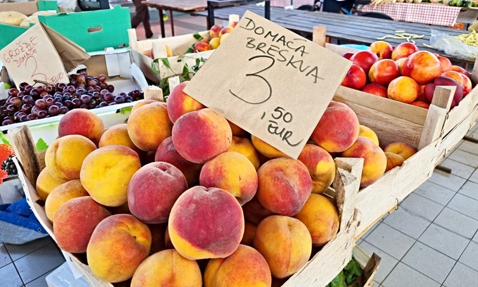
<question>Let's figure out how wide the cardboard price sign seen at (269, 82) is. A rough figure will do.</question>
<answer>That'd be about 7 in.</answer>
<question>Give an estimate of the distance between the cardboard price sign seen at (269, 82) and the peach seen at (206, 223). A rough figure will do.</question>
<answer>About 8 in.</answer>
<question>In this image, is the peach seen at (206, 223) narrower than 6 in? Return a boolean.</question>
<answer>true</answer>
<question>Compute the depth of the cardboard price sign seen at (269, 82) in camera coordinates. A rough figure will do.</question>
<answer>Close to 23 in.</answer>
